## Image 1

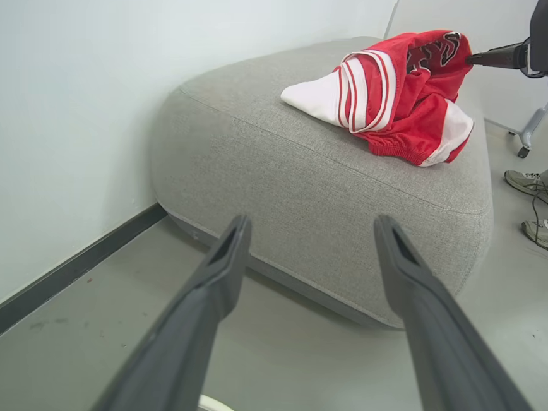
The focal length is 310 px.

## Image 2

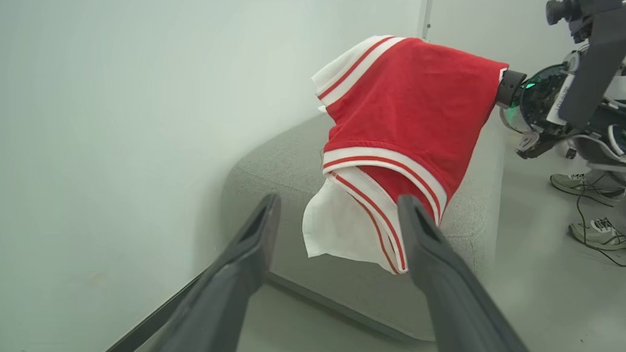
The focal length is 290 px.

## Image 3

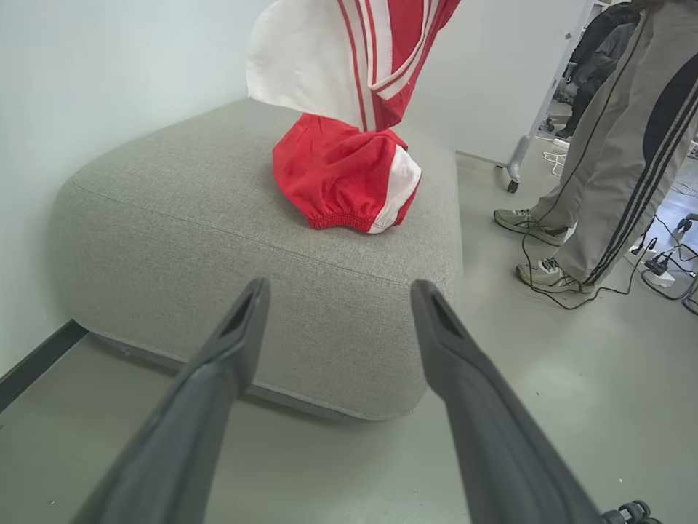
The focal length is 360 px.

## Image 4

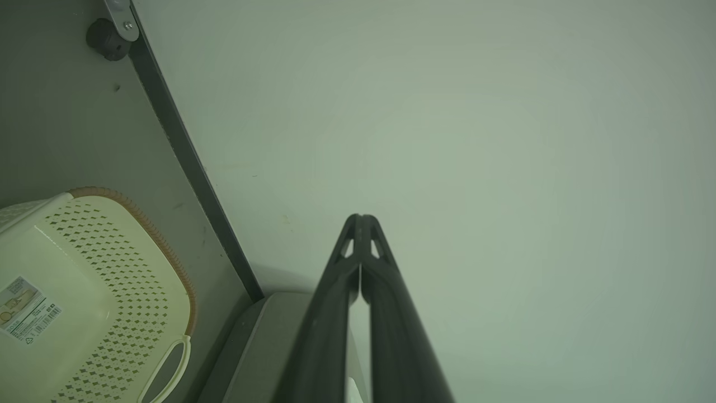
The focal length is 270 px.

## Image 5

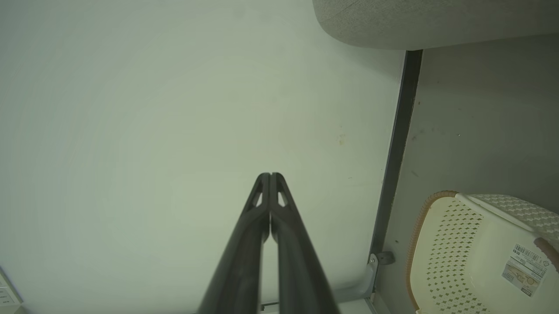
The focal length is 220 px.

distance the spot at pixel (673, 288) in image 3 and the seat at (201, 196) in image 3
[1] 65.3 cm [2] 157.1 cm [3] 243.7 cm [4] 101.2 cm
2
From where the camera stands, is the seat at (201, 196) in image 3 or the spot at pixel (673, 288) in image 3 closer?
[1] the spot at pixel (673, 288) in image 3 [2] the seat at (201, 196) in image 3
2
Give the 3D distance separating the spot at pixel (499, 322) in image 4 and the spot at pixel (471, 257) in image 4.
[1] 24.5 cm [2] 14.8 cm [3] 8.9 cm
1
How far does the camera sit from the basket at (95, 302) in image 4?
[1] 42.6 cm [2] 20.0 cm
1
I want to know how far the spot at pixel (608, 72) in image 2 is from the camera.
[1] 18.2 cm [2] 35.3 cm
1
